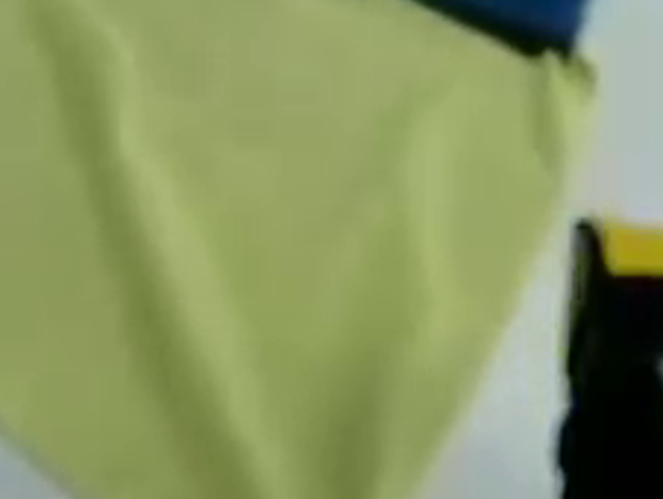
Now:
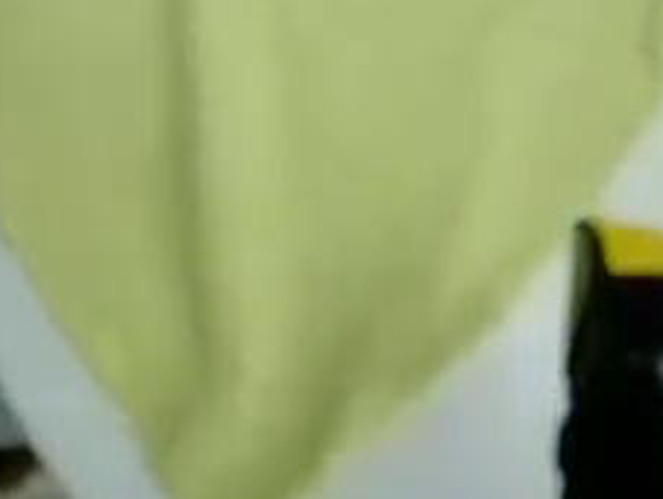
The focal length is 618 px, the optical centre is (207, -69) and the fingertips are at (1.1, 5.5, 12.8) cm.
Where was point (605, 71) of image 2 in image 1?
[504, 165]
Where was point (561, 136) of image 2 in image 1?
[478, 231]
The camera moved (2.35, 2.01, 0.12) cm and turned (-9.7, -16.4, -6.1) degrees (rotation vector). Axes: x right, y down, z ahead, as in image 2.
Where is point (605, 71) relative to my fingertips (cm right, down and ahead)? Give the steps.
In image 1: (504, 165)
Lens distortion: too large to triangulate
Estimated depth ≈ 17.0 cm
Right of the camera ≈ 13.2 cm
Down from the camera ≈ 4.6 cm
From the fingertips = (right, down, depth) − fingertips = (13.2, 4.6, 17.0) − (1.1, 5.5, 12.8) = (12.1, -0.9, 4.2) cm
Between the fingers? no
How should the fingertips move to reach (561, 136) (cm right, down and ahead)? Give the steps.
In image 1: (478, 231)
Lens distortion: too large to triangulate
Estimated depth ≈ 15.9 cm
Right of the camera ≈ 10.8 cm
Down from the camera ≈ 6.2 cm
From the fingertips = (right, down, depth) − fingertips = (10.8, 6.2, 15.9) − (1.1, 5.5, 12.8) = (9.7, 0.7, 3.1) cm
Between the fingers? no
